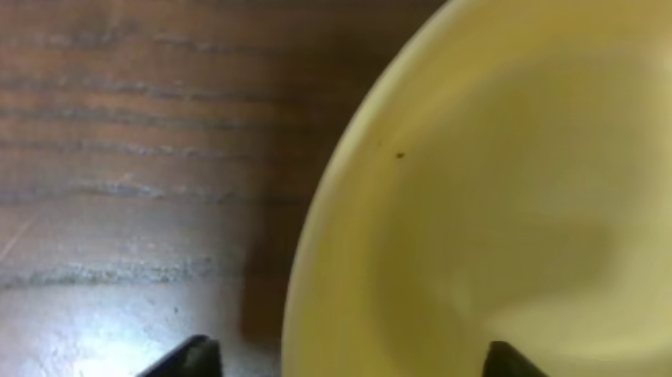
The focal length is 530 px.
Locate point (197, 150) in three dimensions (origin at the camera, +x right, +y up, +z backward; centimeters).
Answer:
(-2.7, 0.7, -10.4)

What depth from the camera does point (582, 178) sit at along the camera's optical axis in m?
0.101

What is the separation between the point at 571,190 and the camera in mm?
101

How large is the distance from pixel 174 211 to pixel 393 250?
4.4 cm

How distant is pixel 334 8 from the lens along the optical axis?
0.332ft

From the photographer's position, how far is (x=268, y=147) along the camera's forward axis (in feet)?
0.343

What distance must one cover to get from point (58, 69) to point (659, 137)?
4.54 inches

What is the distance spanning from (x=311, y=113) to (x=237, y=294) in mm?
40

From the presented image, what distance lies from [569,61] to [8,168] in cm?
10.8

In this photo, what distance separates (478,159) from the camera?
9.9cm

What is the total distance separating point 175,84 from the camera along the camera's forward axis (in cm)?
10.2

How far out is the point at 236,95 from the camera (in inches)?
4.05

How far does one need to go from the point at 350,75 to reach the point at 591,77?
45 mm

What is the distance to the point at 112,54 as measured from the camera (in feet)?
0.329

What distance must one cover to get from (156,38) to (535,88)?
2.81 inches

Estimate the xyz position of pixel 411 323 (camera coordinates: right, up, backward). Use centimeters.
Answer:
(1.4, -2.6, -10.1)

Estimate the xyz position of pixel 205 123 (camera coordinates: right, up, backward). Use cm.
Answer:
(-2.5, 1.3, -10.3)

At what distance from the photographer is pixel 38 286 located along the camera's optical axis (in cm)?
10.6
